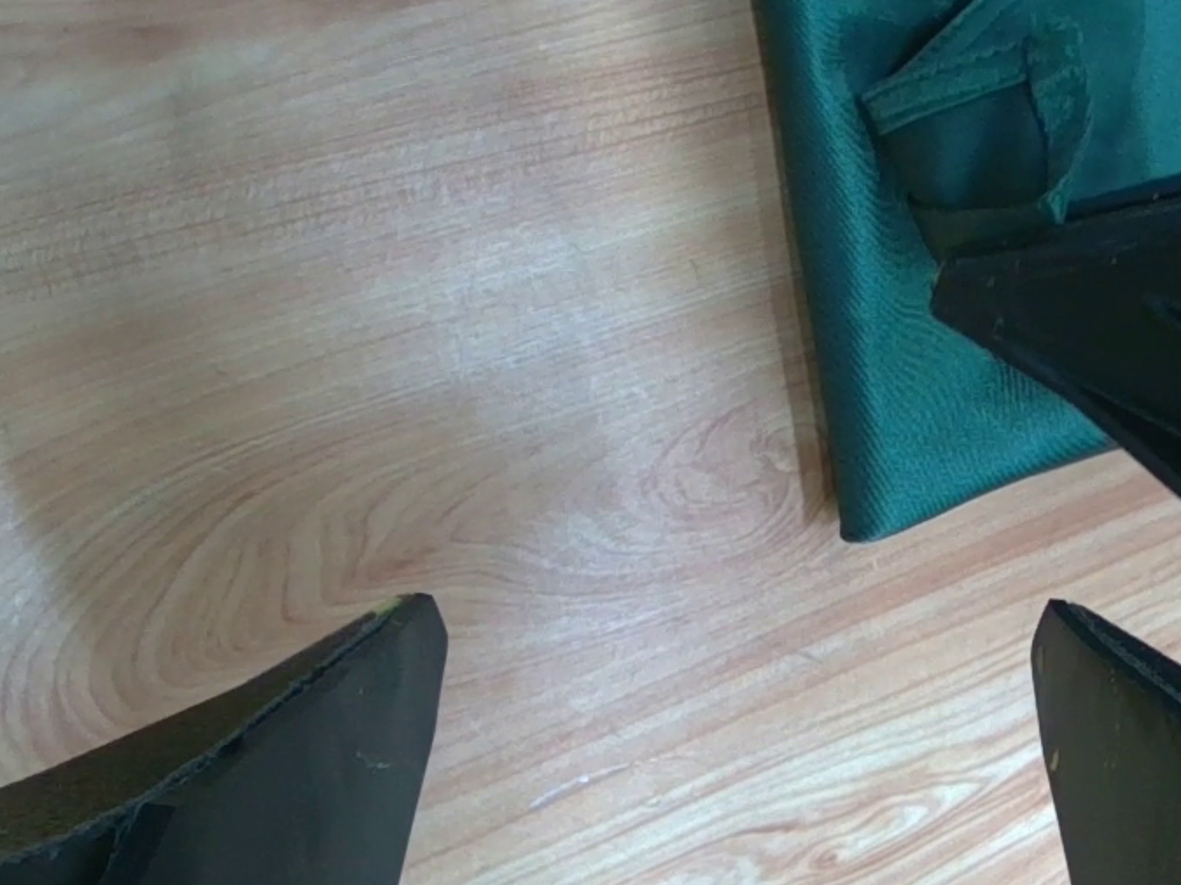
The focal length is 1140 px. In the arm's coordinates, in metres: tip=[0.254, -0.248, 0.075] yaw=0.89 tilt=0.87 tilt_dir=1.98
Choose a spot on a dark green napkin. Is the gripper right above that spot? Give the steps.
Dark green napkin: pixel (1064, 18)
Going straight down, the gripper lands at: (563, 545)
Error right in the image ≈ 0.109 m
Error up in the image ≈ 0.106 m
Image right, in the arm's axes = (cos(yaw), sin(yaw)) = (cos(0.89), sin(0.89)) = (0.629, 0.777)
Image up, in the arm's axes = (-sin(yaw), cos(yaw)) = (-0.777, 0.629)
Move = error right × image right + error up × image up = 0.109 × (0.629, 0.777) + 0.106 × (-0.777, 0.629) = (-0.014, 0.151) m
New position = tip + move = (0.254, -0.248) + (-0.014, 0.151) = (0.240, -0.097) m
Distance to move = √((-0.014)² + 0.151²) = 0.152 m
Lined up (within 0.02 m)? 0.152 ≥ 0.02, so no
